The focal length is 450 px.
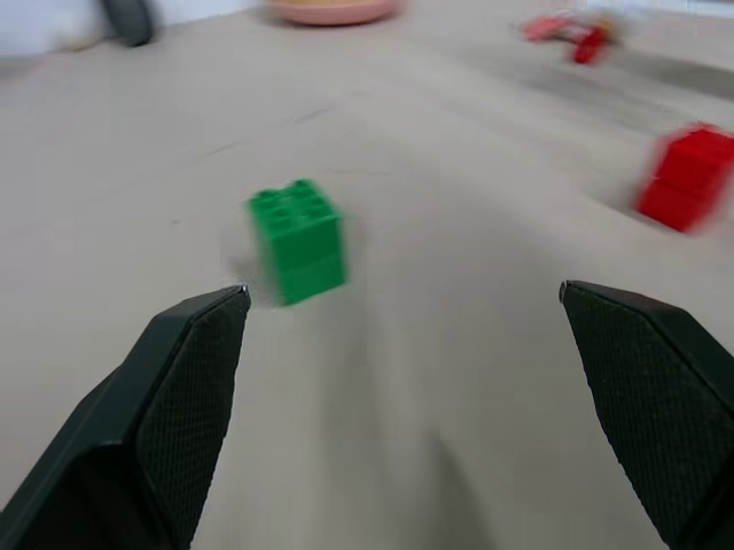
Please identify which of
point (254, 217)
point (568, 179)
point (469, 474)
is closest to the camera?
point (469, 474)

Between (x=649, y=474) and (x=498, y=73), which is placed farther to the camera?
(x=498, y=73)

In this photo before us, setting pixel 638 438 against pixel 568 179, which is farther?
pixel 568 179

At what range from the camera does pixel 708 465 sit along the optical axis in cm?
5.9

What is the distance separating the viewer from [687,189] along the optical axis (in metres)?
0.211

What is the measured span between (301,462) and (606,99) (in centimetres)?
34.9

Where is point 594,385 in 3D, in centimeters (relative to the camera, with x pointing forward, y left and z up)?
(8.8, -4.4, -2.1)

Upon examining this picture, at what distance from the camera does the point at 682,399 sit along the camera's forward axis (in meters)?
0.063

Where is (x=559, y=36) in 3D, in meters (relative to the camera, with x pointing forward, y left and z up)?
(0.464, -0.198, 0.251)

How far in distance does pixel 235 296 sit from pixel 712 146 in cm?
22.5

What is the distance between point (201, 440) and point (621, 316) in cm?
7.4

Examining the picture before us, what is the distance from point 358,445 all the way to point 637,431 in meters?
0.091

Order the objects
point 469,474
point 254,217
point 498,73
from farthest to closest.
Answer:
point 498,73 → point 254,217 → point 469,474

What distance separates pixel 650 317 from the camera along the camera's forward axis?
0.072 m

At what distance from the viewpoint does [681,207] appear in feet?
0.708

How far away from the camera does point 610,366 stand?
82 mm

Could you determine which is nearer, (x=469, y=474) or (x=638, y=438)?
(x=638, y=438)

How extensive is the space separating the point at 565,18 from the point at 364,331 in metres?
0.452

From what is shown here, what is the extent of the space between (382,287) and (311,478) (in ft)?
0.304

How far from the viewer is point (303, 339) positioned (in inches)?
7.31

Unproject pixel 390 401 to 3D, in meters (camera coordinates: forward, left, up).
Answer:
(0.158, -0.008, -0.044)

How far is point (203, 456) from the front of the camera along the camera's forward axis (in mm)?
73

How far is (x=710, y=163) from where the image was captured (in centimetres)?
19.9
